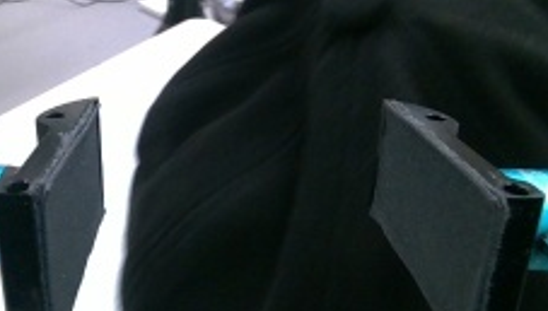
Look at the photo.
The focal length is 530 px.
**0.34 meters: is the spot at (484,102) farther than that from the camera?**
No.

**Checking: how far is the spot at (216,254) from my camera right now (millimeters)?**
I'd estimate 174 millimeters.

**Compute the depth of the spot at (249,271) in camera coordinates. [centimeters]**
That's 17.3 centimeters.

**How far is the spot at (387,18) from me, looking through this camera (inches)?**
It's about 6.9 inches away.

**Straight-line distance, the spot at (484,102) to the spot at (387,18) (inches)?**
I get 1.6 inches.

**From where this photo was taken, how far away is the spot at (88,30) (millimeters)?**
It's 1923 millimeters away.

